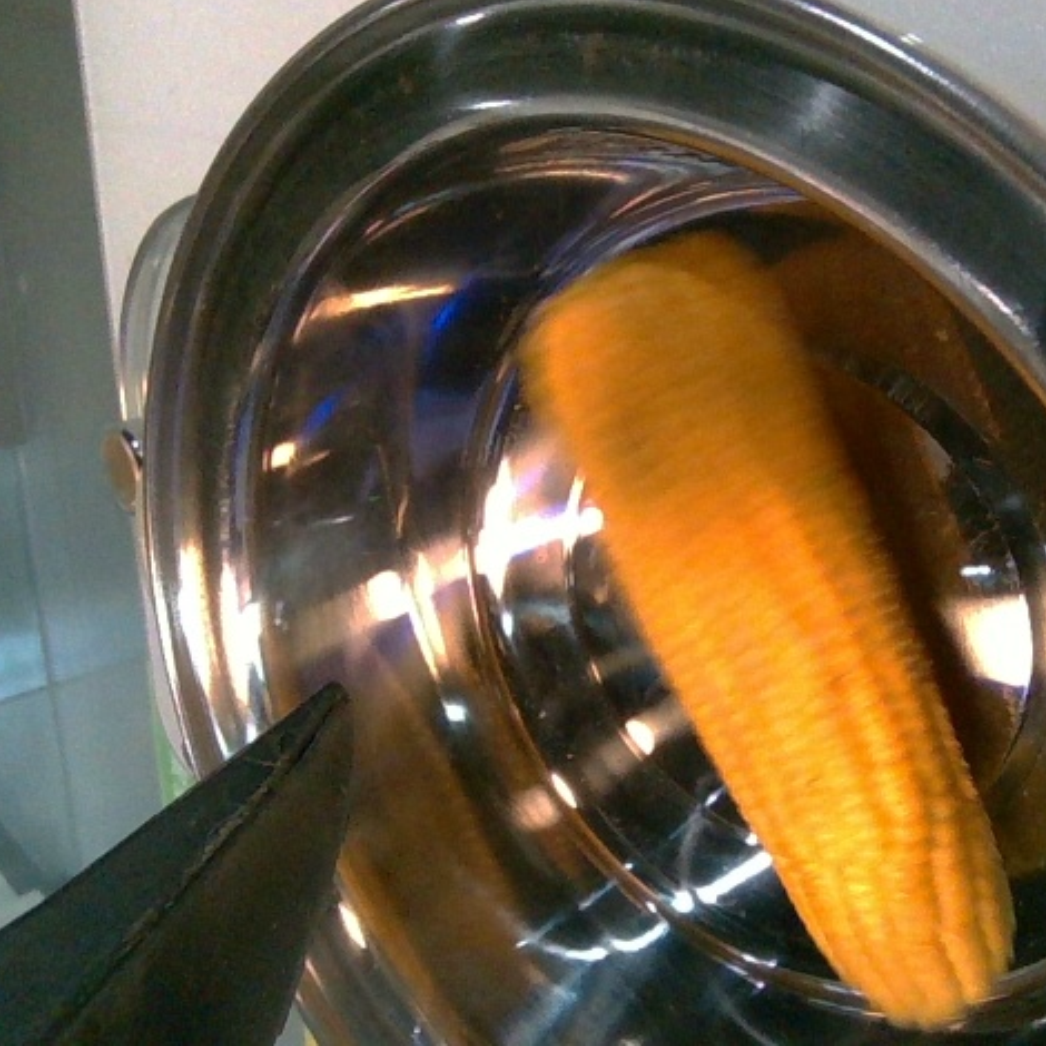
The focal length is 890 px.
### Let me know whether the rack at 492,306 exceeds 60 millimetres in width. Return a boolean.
no rack visible

### For a two-finger grasp, how wide is the corn at 780,648?
45 millimetres

